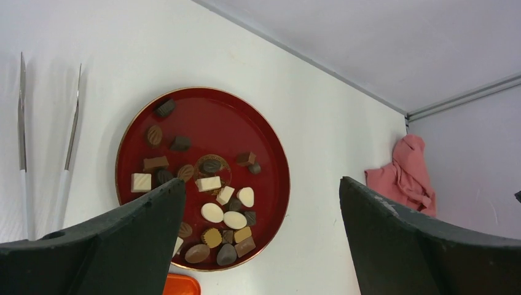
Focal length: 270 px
* **distance from fingertips to the red plate at (203, 120):** 34.4 centimeters
